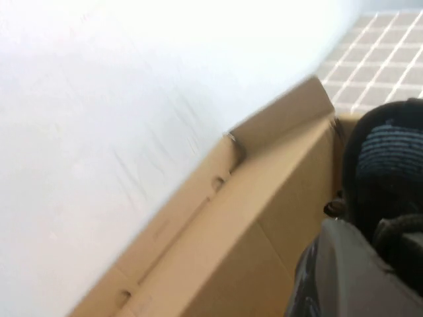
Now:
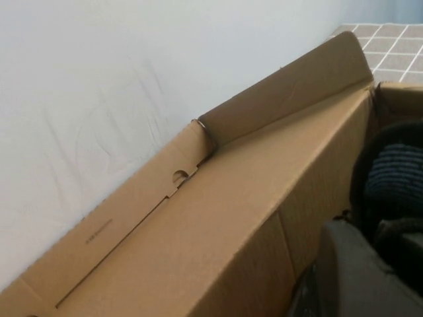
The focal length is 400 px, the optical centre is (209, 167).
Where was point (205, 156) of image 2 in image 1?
[236, 163]
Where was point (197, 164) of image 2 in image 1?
[230, 170]
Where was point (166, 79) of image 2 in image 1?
[199, 106]
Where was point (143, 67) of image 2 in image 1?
[180, 102]
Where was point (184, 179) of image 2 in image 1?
[220, 183]
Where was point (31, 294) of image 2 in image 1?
[121, 276]
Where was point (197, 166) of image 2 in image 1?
[230, 172]
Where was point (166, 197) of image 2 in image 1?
[208, 199]
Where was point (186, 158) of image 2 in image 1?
[220, 166]
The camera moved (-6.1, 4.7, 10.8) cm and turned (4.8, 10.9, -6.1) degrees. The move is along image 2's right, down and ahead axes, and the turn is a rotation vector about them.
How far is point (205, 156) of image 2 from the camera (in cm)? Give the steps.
In image 1: (236, 163)
Lens distortion: small
Corrected for the turn = (236, 163) rotated by (-4.8, -10.9, 6.1) degrees = (158, 196)
Disparity in x = 158 - 205 = -47 px
Pixels from centre = 158 - 209 = -51 px
Depth = (focal length × move right - pixels from centre × move ahead) / disparity = (400 × (-6.1) - (-51) × 10.8) / (-47) = (-2440 - (-550.8)) / (-47) = -1889.2 / (-47) = 40.2 cm
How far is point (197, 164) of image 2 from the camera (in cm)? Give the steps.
In image 1: (230, 170)
Lens distortion: small
Corrected for the turn = (230, 170) rotated by (-4.8, -10.9, 6.1) degrees = (151, 202)
Disparity in x = 151 - 197 = -46 px
Pixels from centre = 151 - 209 = -58 px
Depth = (focal length × move right - pixels from centre × move ahead) / disparity = (400 × (-6.1) - (-58) × 10.8) / (-46) = (-2440 - (-626.4)) / (-46) = -1813.6 / (-46) = 39.4 cm
